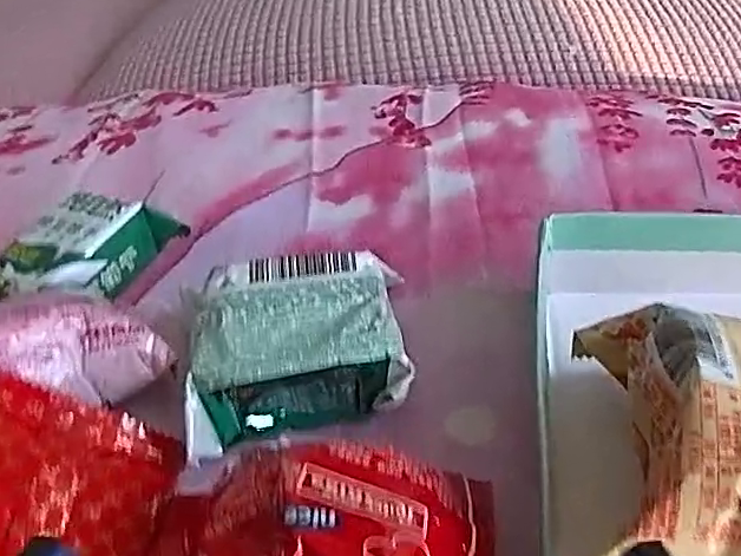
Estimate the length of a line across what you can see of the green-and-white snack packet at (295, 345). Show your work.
Physical span ≈ 5.9 cm
Edges: (188, 367), (398, 326)
Span in pixels = √((398 − 188)² + (367 − 326)²) = 214 px
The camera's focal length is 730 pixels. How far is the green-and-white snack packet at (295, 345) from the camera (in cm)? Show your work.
Depth = focal length × physical span / span in pixels = 730 × 5.9 / 214 = 20.1 cm
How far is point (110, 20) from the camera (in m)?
0.555
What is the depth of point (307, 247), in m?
0.264
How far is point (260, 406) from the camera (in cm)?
20.0
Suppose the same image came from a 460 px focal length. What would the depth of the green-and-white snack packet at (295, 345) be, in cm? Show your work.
Depth = focal length × physical span / span in pixels = 460 × 5.9 / 214 = 12.7 cm
